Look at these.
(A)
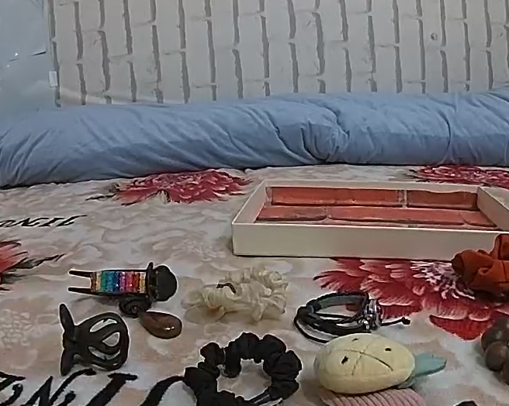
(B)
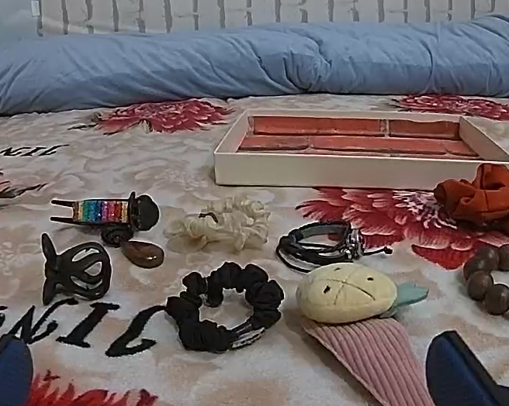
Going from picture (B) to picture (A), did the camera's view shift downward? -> no
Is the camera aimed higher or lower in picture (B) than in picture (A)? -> lower
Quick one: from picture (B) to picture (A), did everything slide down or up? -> down
